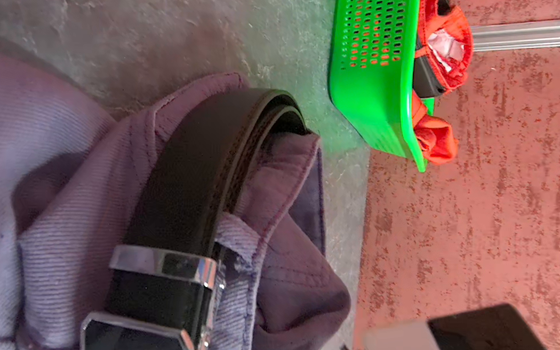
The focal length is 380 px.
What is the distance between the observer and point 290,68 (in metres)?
0.369

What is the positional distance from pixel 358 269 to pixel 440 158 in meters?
0.236

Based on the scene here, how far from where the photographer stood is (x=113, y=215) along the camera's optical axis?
0.140 meters

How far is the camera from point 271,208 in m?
0.177

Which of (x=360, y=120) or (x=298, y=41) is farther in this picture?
(x=360, y=120)

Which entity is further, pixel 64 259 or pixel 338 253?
pixel 338 253

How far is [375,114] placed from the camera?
0.471m

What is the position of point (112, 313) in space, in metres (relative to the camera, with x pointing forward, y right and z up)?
(0.125, -0.056, -0.043)

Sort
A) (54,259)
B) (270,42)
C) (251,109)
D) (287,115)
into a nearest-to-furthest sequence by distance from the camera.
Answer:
(54,259), (251,109), (287,115), (270,42)

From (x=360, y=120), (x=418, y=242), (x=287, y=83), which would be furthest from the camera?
(x=418, y=242)

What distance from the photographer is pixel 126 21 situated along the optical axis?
0.174m

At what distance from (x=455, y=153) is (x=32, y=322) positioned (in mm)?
703

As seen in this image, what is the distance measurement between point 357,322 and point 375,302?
0.174ft

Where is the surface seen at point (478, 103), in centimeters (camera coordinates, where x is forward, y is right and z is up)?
(76.0, 36.3, 12.8)

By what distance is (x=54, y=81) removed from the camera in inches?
5.13

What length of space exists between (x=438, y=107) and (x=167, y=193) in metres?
0.738

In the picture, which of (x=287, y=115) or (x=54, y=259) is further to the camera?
(x=287, y=115)

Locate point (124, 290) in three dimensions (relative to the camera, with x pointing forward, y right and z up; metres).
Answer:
(0.128, -0.053, -0.037)

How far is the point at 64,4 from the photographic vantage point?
14.3 centimetres

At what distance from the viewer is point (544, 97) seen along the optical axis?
2.376ft

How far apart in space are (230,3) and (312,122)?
20.3cm

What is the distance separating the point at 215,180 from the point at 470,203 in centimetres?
70.1

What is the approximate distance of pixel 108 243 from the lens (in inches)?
5.41
